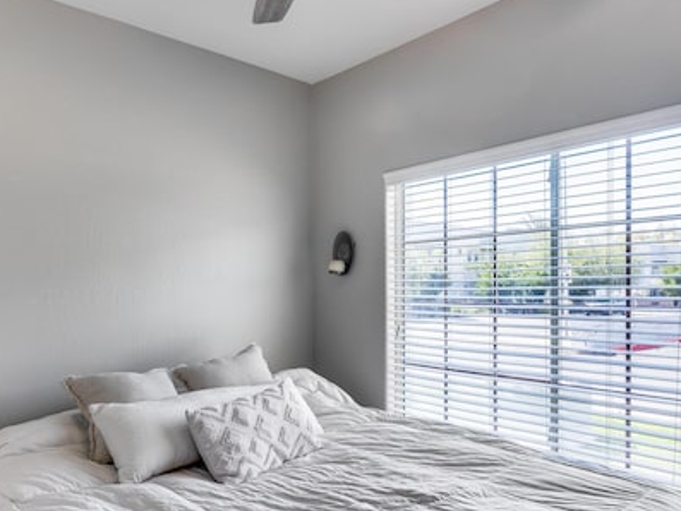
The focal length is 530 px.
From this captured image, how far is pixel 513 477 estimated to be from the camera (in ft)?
6.22

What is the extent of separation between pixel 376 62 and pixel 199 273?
5.42 ft

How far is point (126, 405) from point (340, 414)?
1.11 metres

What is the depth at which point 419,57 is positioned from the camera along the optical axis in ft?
10.2

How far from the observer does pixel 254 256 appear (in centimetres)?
328

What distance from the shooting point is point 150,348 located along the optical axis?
8.92 feet

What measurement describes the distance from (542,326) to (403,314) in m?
0.84

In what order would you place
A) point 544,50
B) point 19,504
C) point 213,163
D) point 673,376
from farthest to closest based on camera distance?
point 213,163 > point 544,50 > point 673,376 > point 19,504

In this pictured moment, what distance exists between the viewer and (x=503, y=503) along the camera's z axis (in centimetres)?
168

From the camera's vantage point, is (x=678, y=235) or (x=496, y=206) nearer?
(x=678, y=235)

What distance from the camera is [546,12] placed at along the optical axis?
2611 millimetres

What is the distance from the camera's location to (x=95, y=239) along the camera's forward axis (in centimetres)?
256

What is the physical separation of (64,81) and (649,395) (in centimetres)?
296

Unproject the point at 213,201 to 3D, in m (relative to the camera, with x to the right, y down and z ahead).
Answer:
(-0.76, -0.32, 3.09)

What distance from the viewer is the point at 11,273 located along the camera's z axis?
7.43ft

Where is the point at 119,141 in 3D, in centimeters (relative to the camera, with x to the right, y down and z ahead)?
(-116, -59, 269)

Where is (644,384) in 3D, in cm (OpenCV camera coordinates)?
(123, 54, 226)

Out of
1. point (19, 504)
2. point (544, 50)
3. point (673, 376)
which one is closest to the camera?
point (19, 504)

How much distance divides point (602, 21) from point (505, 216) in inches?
35.3

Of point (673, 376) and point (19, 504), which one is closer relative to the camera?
point (19, 504)

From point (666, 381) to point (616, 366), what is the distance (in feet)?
0.60

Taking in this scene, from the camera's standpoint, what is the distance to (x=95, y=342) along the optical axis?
98.9 inches

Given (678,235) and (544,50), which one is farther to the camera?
(544,50)
